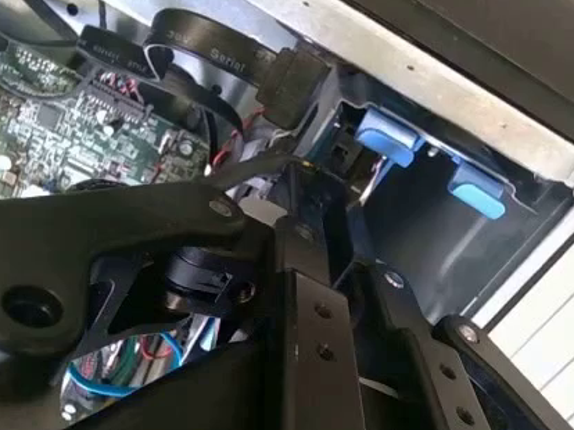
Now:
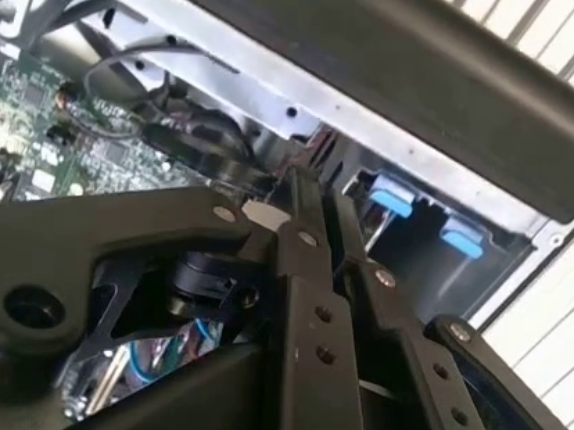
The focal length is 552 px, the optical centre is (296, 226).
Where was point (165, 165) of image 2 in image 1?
[108, 130]
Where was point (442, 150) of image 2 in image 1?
[455, 65]
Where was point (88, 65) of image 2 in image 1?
[8, 10]
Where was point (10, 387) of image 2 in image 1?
on the gripper
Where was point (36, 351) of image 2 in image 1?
on the gripper
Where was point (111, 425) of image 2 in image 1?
on the gripper
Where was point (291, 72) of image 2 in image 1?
out of view
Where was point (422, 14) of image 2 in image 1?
out of view
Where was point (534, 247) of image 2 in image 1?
out of view
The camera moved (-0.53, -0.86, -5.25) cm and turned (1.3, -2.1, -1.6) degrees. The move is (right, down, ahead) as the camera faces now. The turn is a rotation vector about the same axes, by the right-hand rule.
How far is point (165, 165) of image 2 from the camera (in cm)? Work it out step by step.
In image 1: (108, 130)
Lens distortion: small
With the camera's turn undone = (108, 130) rotated by (-1.3, 2.1, 1.6) degrees = (133, 139)
Disparity in x = 133 - 165 = -32 px
Pixels from centre = 133 - 296 = -163 px
Depth = (focal length * move right - pixels from centre * move ahead) / disparity = (552 * (-0.53) - (-163) * (-5.25)) / (-32) = (-292.56 - 855.75) / (-32) = -1148.31 / (-32) = 35.9 cm
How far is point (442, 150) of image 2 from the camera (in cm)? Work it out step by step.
In image 1: (455, 65)
Lens distortion: small
With the camera's turn undone = (455, 65) rotated by (-1.3, 2.1, 1.6) degrees = (480, 82)
Disparity in y = 82 - 150 = -68 px
Pixels from centre = 82 - 226 = -144 px
Depth = (focal length * move down - pixels from centre * move ahead) / disparity = (552 * (-0.86) - (-144) * (-5.25)) / (-68) = (-474.72 - 756) / (-68) = -1230.72 / (-68) = 18.1 cm
